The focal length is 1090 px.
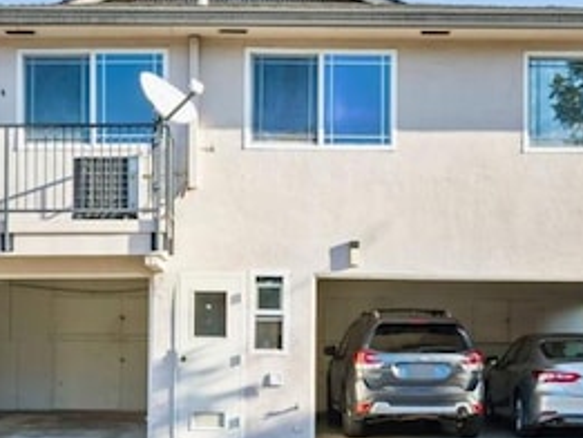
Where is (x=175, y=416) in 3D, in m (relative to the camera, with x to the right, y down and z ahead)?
(-1.40, 2.39, 13.00)

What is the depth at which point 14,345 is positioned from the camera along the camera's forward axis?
18.0m

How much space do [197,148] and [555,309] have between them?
814 centimetres

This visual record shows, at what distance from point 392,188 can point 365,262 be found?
960 mm

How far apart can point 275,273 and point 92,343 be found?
5.92 metres

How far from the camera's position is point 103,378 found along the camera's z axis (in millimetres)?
17959

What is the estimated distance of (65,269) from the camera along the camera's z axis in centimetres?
1262

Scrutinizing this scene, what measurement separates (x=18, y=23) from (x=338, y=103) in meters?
3.93

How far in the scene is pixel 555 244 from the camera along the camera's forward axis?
43.9 feet

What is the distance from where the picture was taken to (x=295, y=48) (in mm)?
13384

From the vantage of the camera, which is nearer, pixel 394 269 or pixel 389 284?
pixel 394 269

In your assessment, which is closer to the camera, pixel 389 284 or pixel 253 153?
pixel 253 153

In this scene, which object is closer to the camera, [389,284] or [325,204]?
[325,204]

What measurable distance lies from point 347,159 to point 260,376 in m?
2.83

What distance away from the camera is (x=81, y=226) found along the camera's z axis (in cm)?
1202

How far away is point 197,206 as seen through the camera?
13163mm

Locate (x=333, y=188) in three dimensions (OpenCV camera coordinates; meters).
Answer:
(0.51, -0.36, 13.27)

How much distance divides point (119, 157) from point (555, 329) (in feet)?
29.7

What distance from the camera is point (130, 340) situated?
1800cm

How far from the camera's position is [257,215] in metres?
13.2

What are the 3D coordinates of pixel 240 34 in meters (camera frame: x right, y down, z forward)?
(-0.62, -2.21, 13.17)
